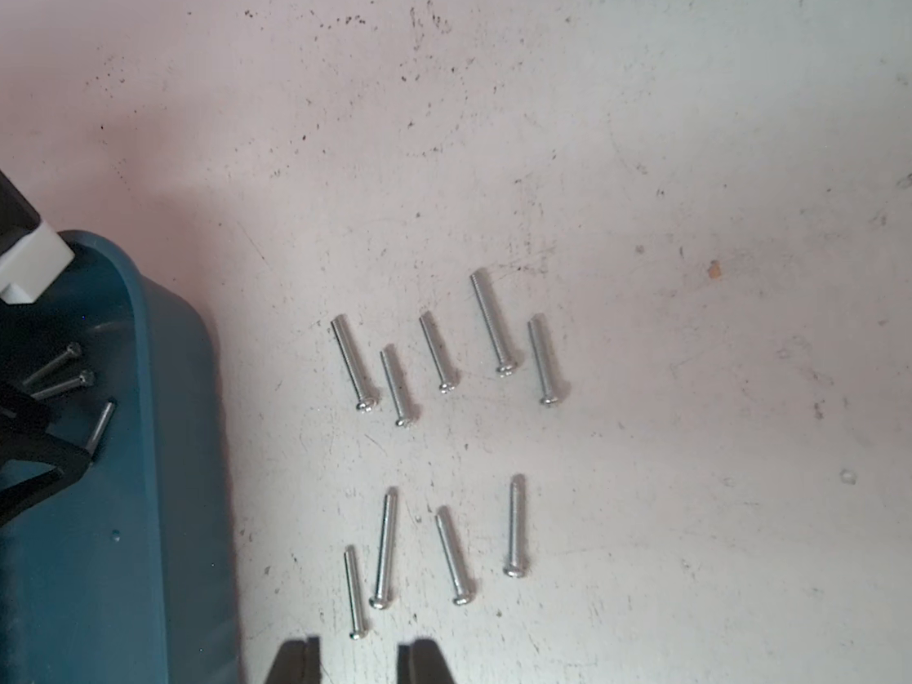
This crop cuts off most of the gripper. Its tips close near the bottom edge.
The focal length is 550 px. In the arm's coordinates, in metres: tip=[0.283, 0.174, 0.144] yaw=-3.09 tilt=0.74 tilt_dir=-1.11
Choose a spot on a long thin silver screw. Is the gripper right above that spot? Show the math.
Long thin silver screw: at (447, 529)
Where the gripper would land: (493, 566)
Error right in the picture ≈ -0.018 m
Error up in the picture ≈ 0.013 m
Picture right, in the arm's axes = (cos(yaw), sin(yaw)) = (cos(-3.09), sin(-3.09)) = (-0.999, -0.052)
Picture up, in the arm's axes = (-sin(yaw), cos(yaw)) = (0.052, -0.999)
Move = error right × picture right + error up × picture up = -0.018 × (-0.999, -0.052) + 0.013 × (0.052, -0.999) = (0.019, -0.012) m
Goal = tip + move = (0.283, 0.174) + (0.019, -0.012) = (0.302, 0.162) m
Distance to move = √(0.019² + (-0.012)²) = 0.022 m
Lined up (within 0.02 m)? 0.022 ≥ 0.02, so no
